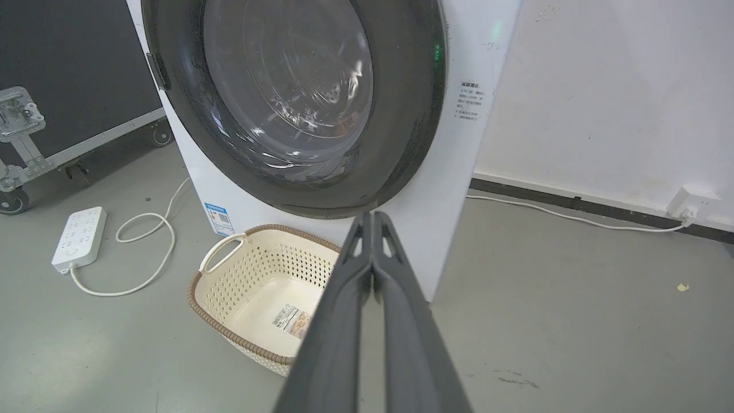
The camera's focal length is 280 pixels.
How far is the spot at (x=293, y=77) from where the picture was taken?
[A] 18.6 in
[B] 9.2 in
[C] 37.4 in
A
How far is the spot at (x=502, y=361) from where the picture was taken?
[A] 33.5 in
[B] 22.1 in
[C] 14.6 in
B
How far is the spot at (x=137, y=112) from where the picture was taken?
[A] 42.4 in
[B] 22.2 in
A
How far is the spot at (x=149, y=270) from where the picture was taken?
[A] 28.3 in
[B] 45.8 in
A
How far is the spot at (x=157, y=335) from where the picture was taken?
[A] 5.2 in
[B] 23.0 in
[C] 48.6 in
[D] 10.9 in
B
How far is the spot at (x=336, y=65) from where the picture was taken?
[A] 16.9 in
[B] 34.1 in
A
